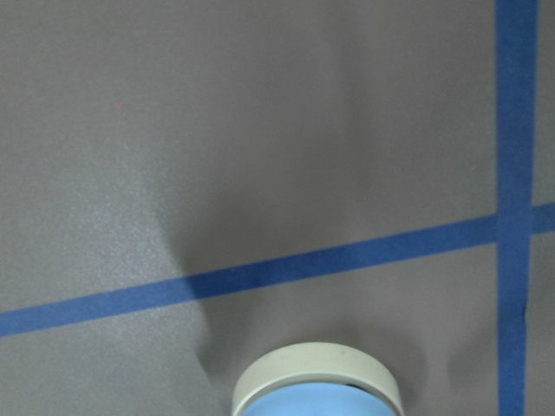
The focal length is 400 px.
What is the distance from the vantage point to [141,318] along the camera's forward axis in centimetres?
14.5

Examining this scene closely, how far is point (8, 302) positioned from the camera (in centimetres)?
14.2

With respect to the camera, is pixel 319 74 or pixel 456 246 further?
pixel 456 246

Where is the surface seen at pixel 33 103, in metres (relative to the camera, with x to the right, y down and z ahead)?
(-0.068, -0.030, 0.112)

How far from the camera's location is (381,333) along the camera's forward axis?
0.15 m

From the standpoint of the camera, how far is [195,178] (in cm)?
12.1

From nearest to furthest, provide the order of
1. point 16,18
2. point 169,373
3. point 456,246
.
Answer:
point 16,18 → point 456,246 → point 169,373

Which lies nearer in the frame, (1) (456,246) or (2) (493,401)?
(1) (456,246)

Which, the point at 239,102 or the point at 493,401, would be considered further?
the point at 493,401

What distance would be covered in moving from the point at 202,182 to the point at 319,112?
0.133 feet

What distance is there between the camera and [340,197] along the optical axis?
124mm

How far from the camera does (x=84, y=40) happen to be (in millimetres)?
104

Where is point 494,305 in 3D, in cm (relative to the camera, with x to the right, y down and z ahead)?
(7.6, 3.4, 14.1)

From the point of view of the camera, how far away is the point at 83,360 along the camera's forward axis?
15.5cm

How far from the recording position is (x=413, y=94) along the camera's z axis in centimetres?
10.9

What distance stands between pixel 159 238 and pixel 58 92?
0.05 meters

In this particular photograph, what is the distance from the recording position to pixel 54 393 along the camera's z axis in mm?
163

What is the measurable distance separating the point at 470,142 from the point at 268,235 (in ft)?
0.22

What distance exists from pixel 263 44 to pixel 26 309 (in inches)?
4.85

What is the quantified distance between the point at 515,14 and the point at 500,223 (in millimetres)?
60

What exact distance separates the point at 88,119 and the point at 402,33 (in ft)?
0.29

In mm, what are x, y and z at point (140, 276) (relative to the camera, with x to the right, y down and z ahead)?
(-46, 23, 137)

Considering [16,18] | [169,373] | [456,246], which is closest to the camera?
[16,18]
